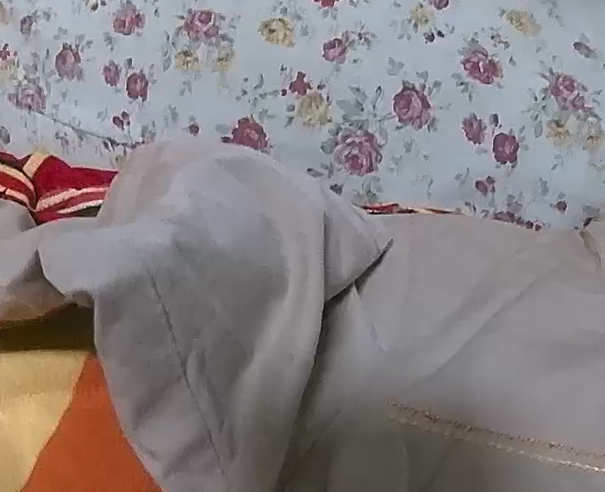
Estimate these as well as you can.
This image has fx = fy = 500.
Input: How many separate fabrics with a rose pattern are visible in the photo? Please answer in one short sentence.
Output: There is one fabric with a rose pattern visible.
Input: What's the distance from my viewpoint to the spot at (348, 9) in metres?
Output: 0.331m.
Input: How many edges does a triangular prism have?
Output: Nine edges
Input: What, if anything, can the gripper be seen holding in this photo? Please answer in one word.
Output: Nothing
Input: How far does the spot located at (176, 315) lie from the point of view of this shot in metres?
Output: 0.120m.
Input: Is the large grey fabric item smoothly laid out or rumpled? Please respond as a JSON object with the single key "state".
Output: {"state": "rumpled"}
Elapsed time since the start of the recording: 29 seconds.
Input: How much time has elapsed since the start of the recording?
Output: 29 seconds
